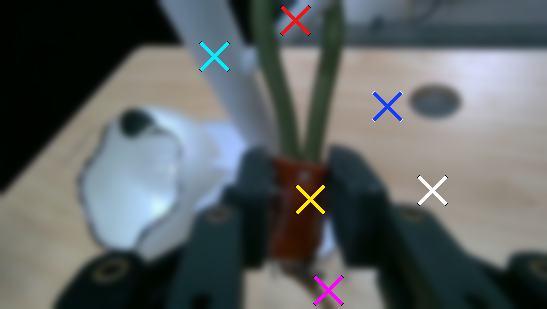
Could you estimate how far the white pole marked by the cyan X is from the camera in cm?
approximately 10.8 centimetres

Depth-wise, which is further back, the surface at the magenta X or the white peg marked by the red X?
the surface at the magenta X

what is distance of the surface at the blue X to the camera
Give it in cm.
approximately 31.4 centimetres

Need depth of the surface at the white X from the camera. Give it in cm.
approximately 25.0 centimetres

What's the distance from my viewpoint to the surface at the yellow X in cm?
approximately 9.2 centimetres

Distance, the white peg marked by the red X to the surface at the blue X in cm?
approximately 26.0 centimetres

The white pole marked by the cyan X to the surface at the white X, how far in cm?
approximately 22.7 centimetres

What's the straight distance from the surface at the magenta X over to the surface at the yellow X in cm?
approximately 17.0 centimetres

